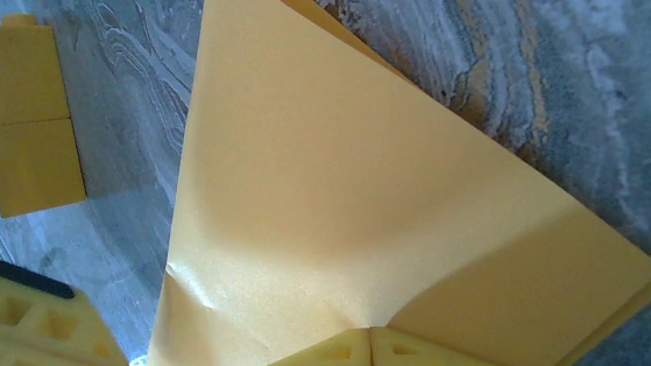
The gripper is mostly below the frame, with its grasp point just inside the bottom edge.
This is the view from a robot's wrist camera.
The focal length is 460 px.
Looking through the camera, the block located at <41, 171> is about 198 mm away.
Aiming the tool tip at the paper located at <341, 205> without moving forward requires 7 mm to the left and 30 mm up.
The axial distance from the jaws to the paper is 8 mm.
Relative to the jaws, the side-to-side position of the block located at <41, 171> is 147 mm to the left.
